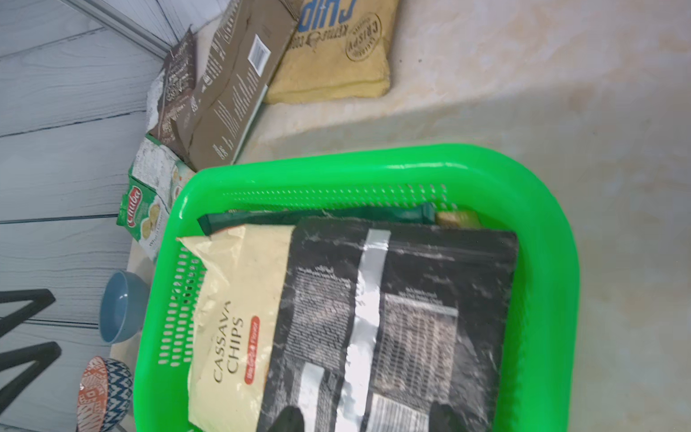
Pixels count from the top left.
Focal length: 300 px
Estimate the real-world distance between the spot at <606, 166> and the spot at <367, 384>. Tell me briefly.
0.206 m or so.
Depth comparison between the spot at <119, 121> and the spot at <214, 68>: which is farther? Tell me briefly.
The spot at <119, 121>.
What is the depth value of the spot at <662, 56>? Tell me briefly.
Its depth is about 0.185 m.
